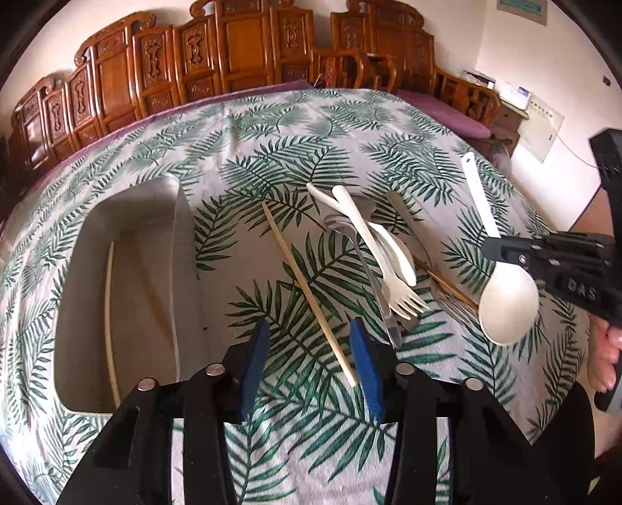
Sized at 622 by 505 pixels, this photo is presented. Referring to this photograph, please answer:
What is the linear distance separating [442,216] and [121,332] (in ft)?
1.172

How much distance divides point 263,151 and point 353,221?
0.631 ft

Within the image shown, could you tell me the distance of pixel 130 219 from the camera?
20.9cm

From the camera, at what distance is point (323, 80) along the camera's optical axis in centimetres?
84.6

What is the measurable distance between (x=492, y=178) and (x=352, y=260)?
1.186 ft

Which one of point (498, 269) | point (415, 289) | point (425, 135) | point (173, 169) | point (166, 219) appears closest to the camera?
point (498, 269)

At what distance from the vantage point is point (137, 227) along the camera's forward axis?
0.219m

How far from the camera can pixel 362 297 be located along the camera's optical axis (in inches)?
7.45

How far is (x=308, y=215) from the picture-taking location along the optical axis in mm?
240

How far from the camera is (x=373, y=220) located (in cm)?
24.0

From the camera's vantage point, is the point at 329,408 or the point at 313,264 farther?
the point at 313,264

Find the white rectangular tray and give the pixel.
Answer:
(78, 249)

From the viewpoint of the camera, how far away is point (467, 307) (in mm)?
183

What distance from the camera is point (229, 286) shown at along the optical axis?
0.624 feet

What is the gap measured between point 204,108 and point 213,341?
57.5 cm

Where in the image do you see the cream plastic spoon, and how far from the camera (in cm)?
(505, 299), 15.0 cm

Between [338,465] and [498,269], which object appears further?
[498,269]

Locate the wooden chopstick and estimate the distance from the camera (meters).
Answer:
(307, 289), 0.188 meters

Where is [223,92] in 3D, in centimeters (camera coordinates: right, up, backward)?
(-43.6, 85.8, -90.8)

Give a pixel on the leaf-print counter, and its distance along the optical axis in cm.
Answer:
[272,155], 30.7 cm

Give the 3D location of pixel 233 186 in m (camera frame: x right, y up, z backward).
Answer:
(-0.093, 0.093, -0.266)
